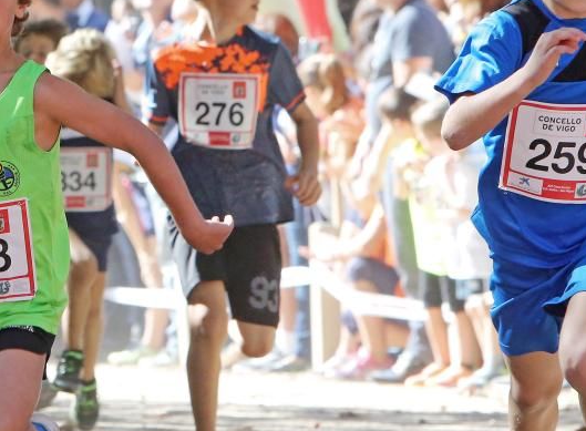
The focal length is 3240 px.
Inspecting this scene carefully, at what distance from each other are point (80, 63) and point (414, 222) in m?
4.13

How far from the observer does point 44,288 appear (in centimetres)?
841

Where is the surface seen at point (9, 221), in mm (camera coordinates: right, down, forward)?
(-731, 14, 8333)

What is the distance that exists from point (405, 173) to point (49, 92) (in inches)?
422

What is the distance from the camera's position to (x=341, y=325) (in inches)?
835

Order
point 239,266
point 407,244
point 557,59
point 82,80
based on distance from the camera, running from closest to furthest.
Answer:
point 557,59 < point 239,266 < point 82,80 < point 407,244

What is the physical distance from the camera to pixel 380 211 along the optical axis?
19980 millimetres

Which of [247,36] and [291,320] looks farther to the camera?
[291,320]

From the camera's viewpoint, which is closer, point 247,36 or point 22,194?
point 22,194

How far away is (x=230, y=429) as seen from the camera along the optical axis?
15.9 metres

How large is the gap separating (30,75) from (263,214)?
464 cm

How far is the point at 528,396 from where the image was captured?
8.84 metres

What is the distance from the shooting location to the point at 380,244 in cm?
2031

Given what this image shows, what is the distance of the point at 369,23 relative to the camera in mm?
21154

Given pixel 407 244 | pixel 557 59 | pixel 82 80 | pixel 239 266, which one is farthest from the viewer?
pixel 407 244

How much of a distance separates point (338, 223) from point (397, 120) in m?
2.30

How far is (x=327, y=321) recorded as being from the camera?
2105 cm

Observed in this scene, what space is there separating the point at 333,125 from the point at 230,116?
24.5ft

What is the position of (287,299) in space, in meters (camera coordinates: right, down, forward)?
(-0.04, 0.56, 21.43)

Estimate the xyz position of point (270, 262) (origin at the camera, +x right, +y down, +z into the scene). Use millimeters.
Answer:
(-90, 189, 13132)

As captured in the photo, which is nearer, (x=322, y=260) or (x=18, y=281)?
(x=18, y=281)

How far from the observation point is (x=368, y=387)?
19326mm

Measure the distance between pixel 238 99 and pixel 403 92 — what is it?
230 inches
